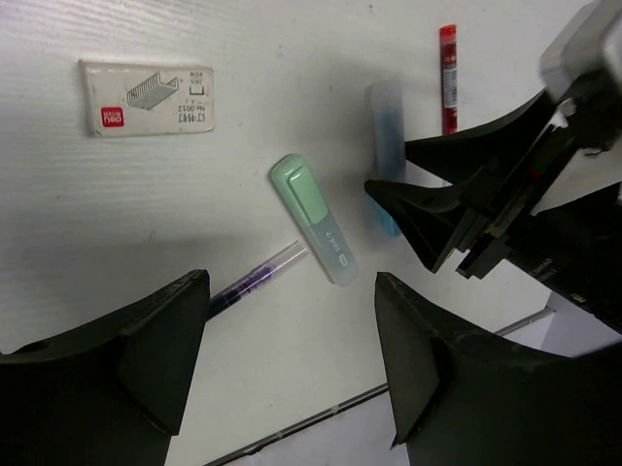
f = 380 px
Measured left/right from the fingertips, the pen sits 1.1 inches left.
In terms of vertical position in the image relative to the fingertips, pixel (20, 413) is further down.
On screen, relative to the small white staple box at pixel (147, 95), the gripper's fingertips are lower.
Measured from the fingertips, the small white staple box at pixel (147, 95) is 4.0 inches away.
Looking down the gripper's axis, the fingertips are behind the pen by 2.3 inches.
